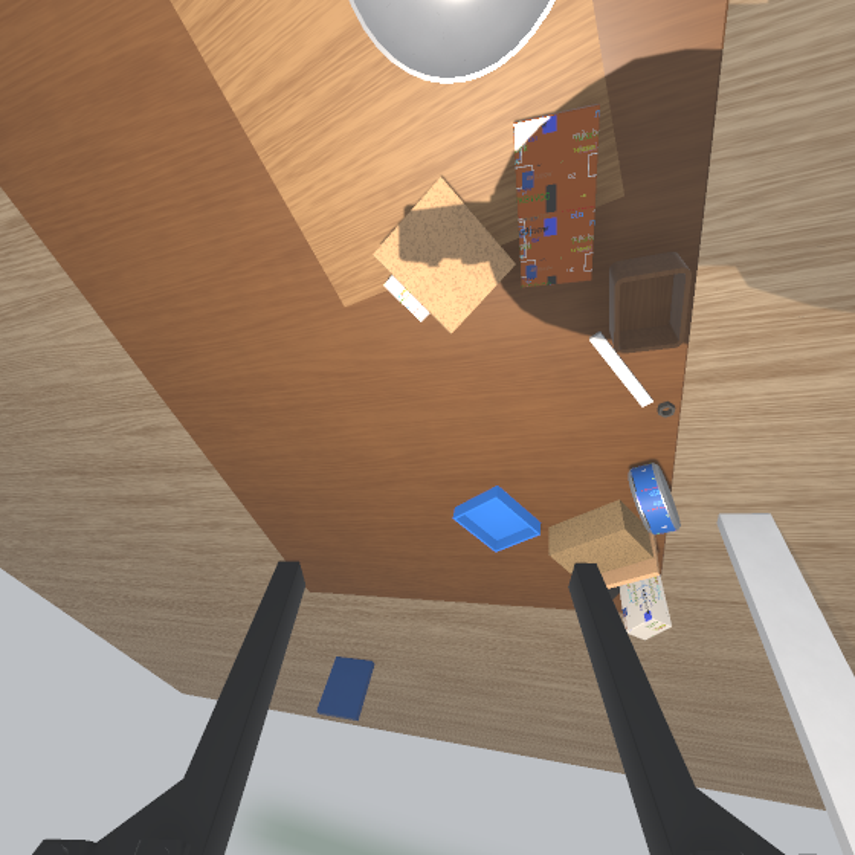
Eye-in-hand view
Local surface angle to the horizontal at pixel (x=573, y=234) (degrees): 0
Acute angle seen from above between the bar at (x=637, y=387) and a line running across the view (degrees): 45
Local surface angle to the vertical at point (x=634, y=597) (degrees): 0
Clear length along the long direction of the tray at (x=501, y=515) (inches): 4
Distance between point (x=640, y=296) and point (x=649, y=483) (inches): 9
